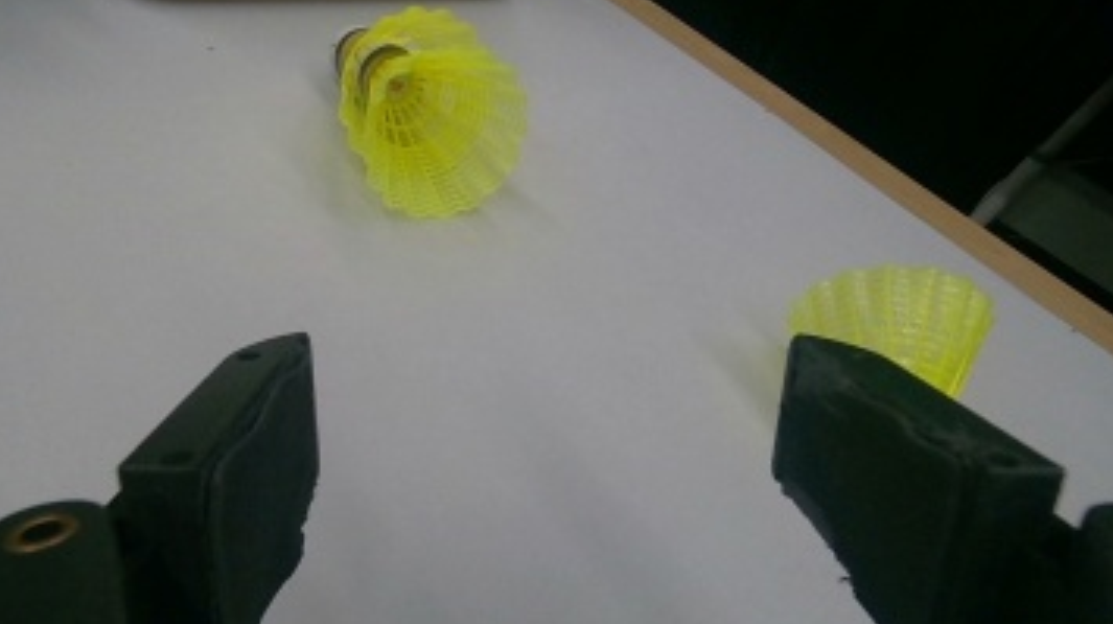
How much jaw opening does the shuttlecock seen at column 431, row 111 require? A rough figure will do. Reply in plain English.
I'd put it at 7 centimeters.
